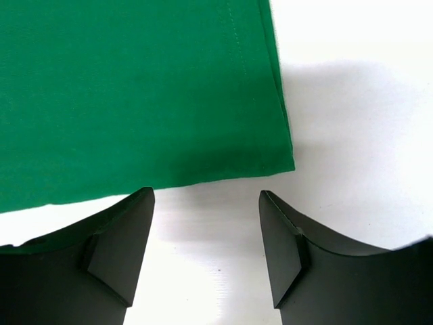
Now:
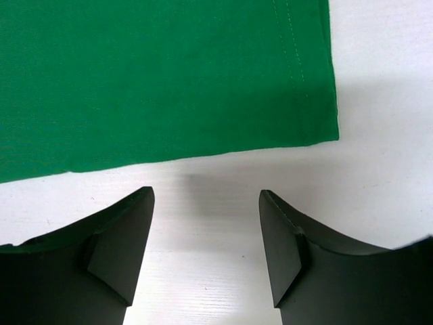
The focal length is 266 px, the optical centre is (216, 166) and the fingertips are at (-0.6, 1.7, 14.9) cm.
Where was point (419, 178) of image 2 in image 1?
[366, 198]
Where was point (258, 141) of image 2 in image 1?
[224, 173]
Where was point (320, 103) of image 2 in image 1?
[276, 141]
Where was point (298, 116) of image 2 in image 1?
[258, 151]
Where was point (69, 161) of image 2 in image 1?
[49, 194]
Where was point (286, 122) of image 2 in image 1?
[248, 157]
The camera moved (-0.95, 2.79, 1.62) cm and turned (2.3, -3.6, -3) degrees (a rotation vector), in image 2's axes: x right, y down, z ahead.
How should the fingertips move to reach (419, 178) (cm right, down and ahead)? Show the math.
Match in image 1: (366, 198)
Lens distortion: small
Without the rotation = (366, 198) rotated by (-2.3, 3.6, 3) degrees = (388, 219)
Parallax in y = 219 - 178 = 41 px
Pixels from centre = 219 - 166 = 53 px
Depth = (focal length * move down - pixels from centre * move ahead) / parallax = (266 * 2.79 - 53 * 1.62) / 41 = (742.14 - 85.86) / 41 = 656.28 / 41 = 16.0 cm
Right of the camera ~ 12.4 cm
Down from the camera ~ 0.7 cm
From the fingertips = (right, down, depth) - fingertips = (12.4, 0.7, 16.0) - (-0.6, 1.7, 14.9) = (13.0, -1.0, 1.1) cm
Is that point where the fingertips would close? no
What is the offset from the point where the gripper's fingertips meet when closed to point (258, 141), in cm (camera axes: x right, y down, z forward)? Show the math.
Match in image 1: (224, 173)
Lens distortion: small
Without the rotation = (224, 173) rotated by (-2.3, 3.6, 3) degrees = (240, 185)
Parallax in y = 185 - 141 = 44 px
Pixels from centre = 185 - 166 = 19 px
Depth = (focal length * move down - pixels from centre * move ahead) / parallax = (266 * 2.79 - 19 * 1.62) / 44 = (742.14 - 30.78) / 44 = 711.36 / 44 = 16.2 cm
Right of the camera = (x - centre x) * depth / focal length = (258 - 216) * 16.2 / 266 = 2.6 cm
Down from the camera = (y - centre y) * depth / focal length = (141 - 166) * 16.2 / 266 = -1.5 cm
From the fingertips = (right, down, depth) - fingertips = (2.6, -1.5, 16.2) - (-0.6, 1.7, 14.9) = (3.2, -3.2, 1.3) cm
Is that point where the fingertips would close? no
